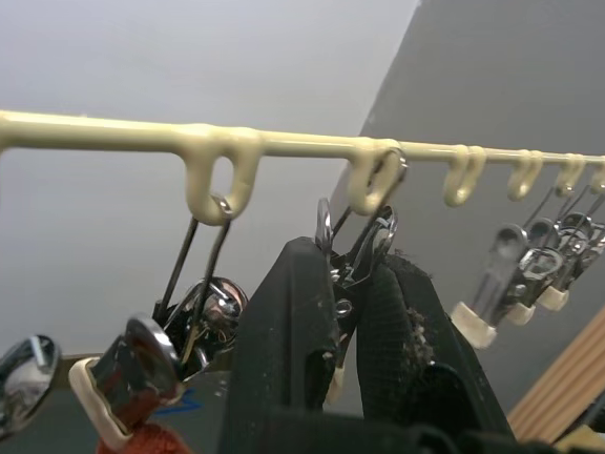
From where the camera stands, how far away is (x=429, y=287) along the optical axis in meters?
0.079

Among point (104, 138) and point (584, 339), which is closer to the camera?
point (104, 138)

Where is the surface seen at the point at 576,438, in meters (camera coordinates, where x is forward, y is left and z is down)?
(0.386, -0.264, 0.204)

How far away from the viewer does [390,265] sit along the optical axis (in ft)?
0.284

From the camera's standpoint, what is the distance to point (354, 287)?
91 mm

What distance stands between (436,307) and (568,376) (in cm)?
43.9

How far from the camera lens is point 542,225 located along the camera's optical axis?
153mm

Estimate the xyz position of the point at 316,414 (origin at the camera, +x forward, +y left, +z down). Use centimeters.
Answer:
(5.5, -0.2, 2.5)

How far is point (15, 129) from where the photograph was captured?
0.076 metres

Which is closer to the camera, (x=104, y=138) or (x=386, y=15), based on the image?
(x=104, y=138)

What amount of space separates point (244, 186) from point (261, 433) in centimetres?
5.3

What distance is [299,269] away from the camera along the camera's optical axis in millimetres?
78

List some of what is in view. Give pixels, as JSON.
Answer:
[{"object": "hanger clip", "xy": [349, 260]}]

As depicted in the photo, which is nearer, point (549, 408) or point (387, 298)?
point (387, 298)

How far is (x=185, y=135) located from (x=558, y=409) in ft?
1.629

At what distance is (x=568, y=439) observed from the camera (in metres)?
0.392

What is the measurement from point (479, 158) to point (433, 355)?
92 mm

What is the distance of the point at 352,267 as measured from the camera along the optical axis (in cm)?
9.5
